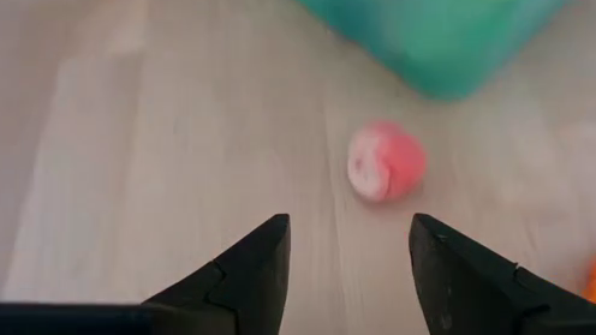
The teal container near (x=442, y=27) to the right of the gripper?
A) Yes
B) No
A)
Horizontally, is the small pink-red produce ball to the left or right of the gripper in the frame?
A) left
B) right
B)
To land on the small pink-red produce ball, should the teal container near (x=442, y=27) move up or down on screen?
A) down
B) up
A)
